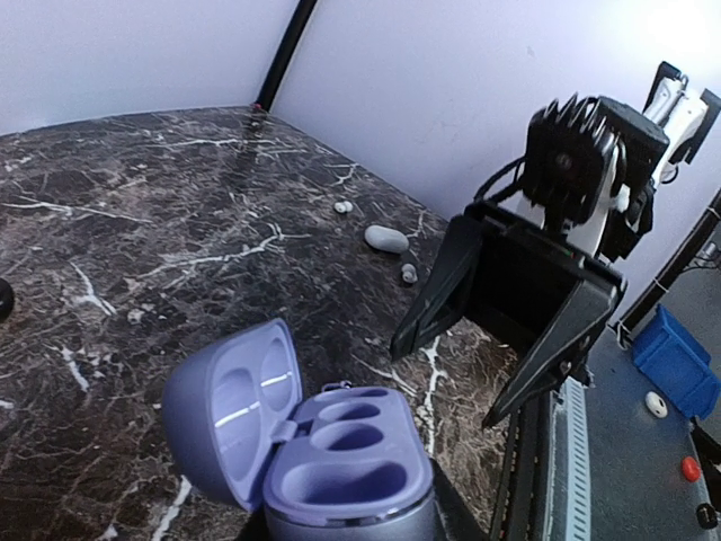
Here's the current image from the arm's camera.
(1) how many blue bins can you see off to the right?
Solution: There is one blue bin.
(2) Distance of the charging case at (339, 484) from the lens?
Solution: 5.5 centimetres
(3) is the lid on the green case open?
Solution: Lid's open, but the case is purple.
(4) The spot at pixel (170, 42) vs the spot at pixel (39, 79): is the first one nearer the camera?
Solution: No
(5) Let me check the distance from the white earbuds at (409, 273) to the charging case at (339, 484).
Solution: 45.2 centimetres
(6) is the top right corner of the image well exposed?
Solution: No, it's blown out.
